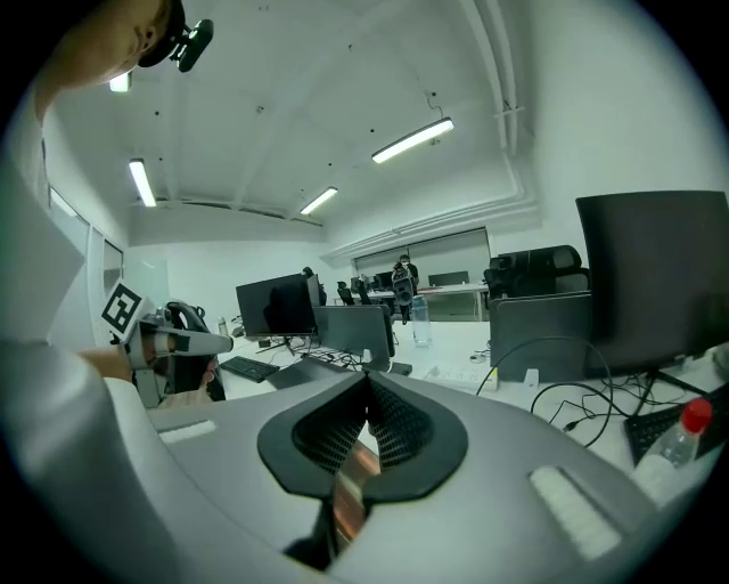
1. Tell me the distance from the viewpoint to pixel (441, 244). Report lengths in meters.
Roughly 3.44 metres
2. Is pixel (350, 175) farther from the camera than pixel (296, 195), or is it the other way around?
Pixel (296, 195)
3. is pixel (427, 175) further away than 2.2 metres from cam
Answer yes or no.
Yes
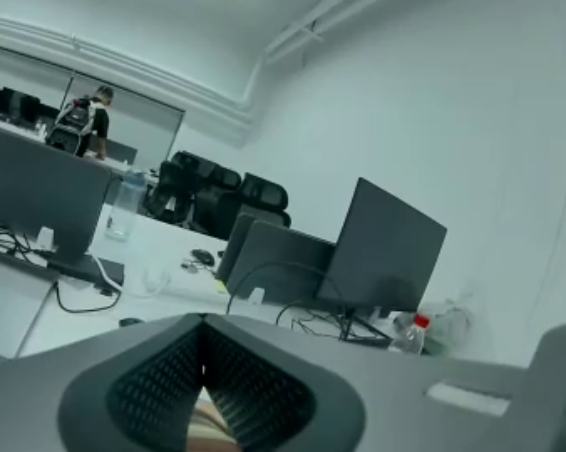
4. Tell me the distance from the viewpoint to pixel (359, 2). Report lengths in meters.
Roughly 1.66 metres
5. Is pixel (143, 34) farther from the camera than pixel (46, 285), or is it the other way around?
Pixel (143, 34)
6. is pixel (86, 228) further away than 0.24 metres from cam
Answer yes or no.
Yes
